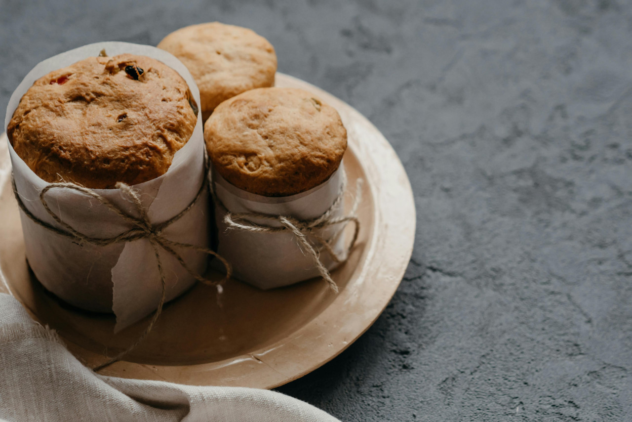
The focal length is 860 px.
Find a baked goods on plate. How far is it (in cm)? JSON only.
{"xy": [280, 186], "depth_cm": 44.0}
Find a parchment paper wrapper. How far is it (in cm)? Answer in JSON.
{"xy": [90, 217], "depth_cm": 41.8}
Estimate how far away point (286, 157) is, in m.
0.440
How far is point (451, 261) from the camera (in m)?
0.558
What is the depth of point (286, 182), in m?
0.440
